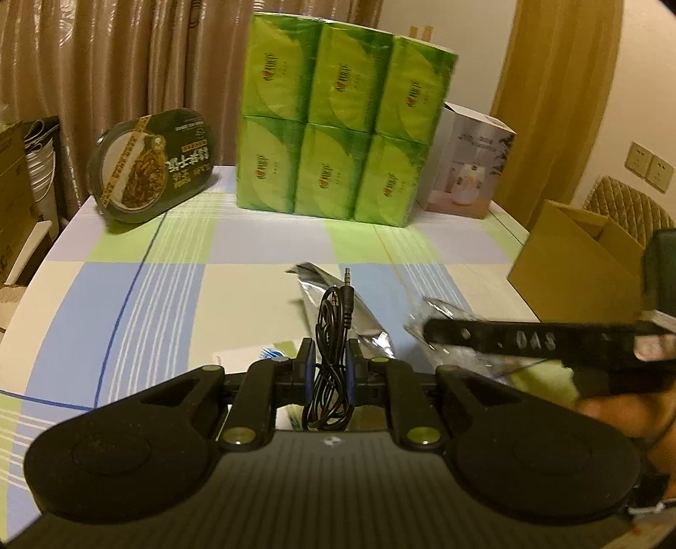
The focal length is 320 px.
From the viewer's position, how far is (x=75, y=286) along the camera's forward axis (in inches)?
9.46

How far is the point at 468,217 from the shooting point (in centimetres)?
53.7

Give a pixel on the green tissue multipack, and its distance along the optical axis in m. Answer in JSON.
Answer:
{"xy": [342, 123], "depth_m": 0.351}

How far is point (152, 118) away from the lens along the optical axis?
311 millimetres

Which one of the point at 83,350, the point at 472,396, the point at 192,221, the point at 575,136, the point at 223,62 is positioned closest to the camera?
the point at 472,396

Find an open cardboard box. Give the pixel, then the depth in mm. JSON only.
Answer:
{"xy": [579, 270], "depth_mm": 275}

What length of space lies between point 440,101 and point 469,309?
0.255m

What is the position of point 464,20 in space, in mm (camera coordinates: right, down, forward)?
(345, -655, 576)

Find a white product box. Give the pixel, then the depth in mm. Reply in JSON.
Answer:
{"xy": [469, 165], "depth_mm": 470}

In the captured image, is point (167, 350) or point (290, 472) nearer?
point (290, 472)

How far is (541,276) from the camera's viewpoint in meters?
0.336

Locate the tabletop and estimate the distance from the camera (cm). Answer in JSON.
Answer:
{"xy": [177, 287], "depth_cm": 27.6}

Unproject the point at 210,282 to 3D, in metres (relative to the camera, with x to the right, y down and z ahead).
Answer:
(-0.119, 0.011, 0.292)

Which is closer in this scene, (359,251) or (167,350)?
(167,350)

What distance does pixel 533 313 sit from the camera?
346 millimetres

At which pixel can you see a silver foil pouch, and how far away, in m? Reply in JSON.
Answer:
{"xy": [367, 325], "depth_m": 0.197}

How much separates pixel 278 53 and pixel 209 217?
220 mm

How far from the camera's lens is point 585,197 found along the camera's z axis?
0.749 meters

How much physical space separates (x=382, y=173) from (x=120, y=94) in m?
1.199

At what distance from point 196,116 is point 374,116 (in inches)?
9.74

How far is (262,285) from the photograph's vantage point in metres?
0.303

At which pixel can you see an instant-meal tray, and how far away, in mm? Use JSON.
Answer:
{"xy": [152, 162], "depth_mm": 330}

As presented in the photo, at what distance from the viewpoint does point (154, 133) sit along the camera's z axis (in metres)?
0.320
